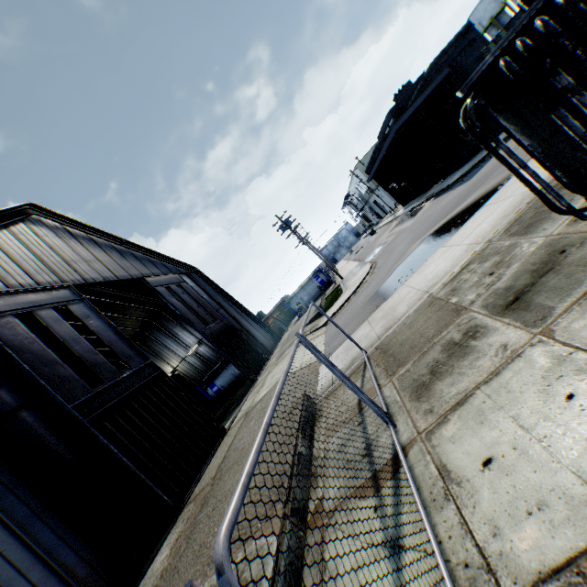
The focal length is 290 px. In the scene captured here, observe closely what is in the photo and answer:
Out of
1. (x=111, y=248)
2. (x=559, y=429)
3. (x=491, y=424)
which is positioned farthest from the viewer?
(x=111, y=248)

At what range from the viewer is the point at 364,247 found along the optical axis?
45062 mm

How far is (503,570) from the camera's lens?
7.55 ft

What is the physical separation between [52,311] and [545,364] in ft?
52.0

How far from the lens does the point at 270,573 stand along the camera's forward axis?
3.68 m

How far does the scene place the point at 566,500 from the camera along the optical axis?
2.31 m

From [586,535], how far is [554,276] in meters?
3.58

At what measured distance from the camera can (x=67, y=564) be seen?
712 centimetres

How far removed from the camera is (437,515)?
3064 millimetres

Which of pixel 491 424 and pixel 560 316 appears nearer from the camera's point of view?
pixel 491 424

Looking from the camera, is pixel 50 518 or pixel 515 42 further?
pixel 50 518

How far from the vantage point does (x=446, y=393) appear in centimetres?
441

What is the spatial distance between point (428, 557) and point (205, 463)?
36.7 feet

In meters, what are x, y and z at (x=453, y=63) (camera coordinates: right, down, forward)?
(12.20, -17.52, 22.38)

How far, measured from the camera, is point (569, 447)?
2.57m

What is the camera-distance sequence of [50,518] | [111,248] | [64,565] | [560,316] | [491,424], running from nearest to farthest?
[491,424] < [560,316] < [64,565] < [50,518] < [111,248]

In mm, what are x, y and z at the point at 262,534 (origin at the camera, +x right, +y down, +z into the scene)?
(-157, 1232, 1502)

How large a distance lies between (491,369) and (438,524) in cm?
208

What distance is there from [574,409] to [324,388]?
6.84 metres

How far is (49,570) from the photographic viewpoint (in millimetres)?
6848

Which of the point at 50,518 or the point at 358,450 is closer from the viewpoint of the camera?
the point at 358,450

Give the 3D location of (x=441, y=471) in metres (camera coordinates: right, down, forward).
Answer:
(1.73, 2.09, 3.43)

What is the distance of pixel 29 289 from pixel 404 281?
616 inches
